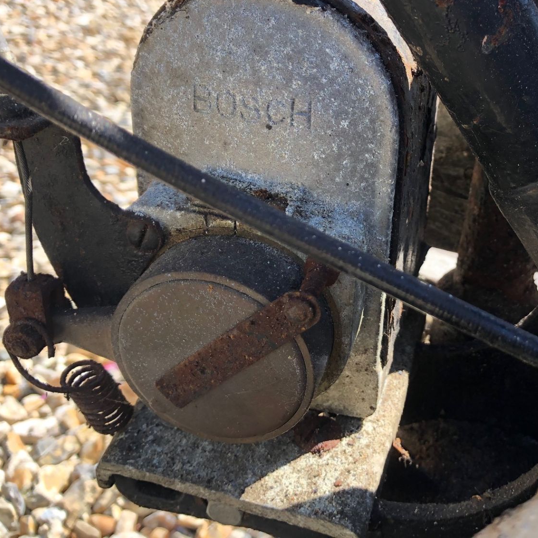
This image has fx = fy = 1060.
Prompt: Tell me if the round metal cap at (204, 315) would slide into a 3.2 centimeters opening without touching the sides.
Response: No.

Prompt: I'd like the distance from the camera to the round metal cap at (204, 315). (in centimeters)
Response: Somewhere near 27.5 centimeters.

